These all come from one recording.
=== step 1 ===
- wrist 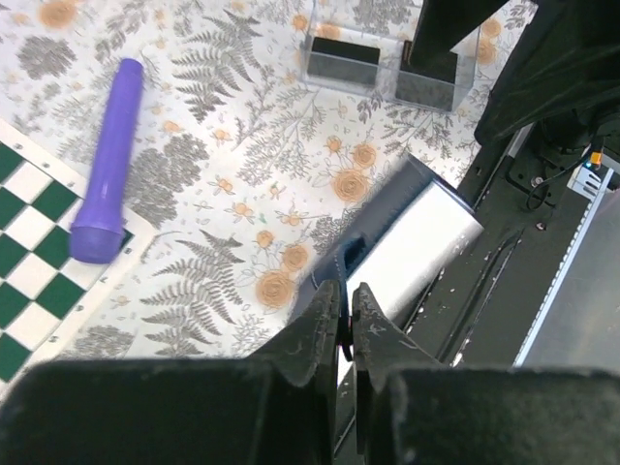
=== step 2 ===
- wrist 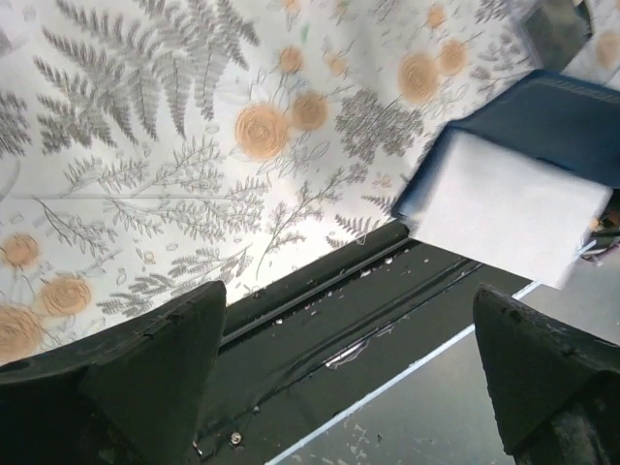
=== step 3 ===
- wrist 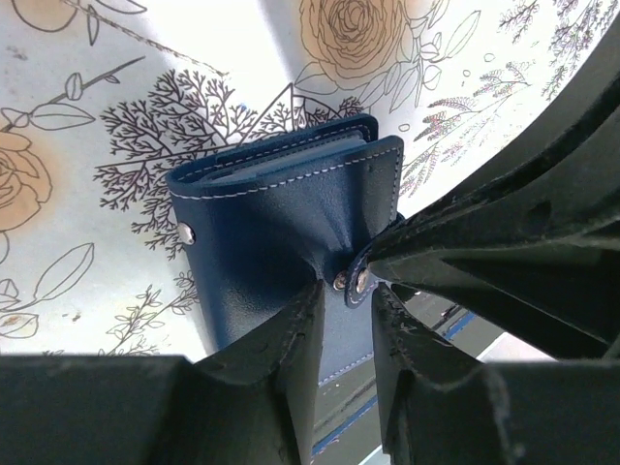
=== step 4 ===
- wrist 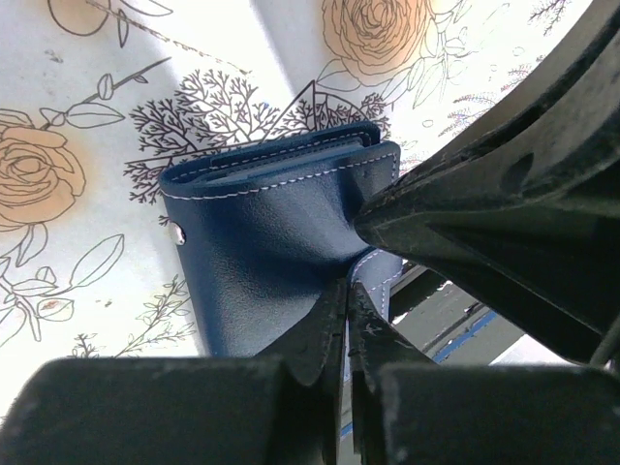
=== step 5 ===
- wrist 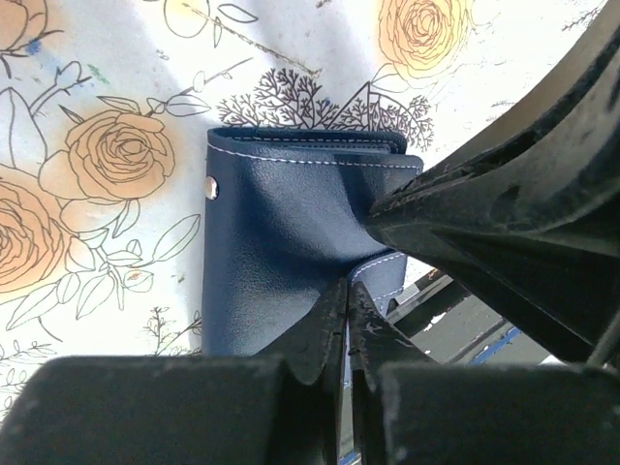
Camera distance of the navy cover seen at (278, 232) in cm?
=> 13.6
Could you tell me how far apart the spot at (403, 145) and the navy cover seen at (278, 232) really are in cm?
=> 5.8
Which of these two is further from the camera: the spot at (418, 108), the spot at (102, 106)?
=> spot at (418, 108)
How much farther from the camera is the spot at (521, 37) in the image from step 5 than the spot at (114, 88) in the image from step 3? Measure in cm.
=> 5.3
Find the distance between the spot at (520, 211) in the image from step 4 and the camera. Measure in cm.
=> 8.6
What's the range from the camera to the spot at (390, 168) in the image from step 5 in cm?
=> 14.2
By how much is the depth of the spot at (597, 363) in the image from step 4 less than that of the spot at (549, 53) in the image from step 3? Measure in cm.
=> 8.8
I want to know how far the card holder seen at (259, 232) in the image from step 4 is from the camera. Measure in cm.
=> 12.6
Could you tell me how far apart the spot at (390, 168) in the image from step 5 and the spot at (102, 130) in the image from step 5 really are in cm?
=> 8.7
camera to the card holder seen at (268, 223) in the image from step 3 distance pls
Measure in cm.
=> 12.3
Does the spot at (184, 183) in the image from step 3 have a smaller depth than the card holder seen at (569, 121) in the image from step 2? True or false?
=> true
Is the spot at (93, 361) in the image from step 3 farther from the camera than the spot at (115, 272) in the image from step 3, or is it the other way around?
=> spot at (115, 272) in the image from step 3
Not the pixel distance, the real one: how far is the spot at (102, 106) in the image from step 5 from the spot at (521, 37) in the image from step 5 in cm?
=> 15.0
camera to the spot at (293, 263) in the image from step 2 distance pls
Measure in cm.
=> 34.9
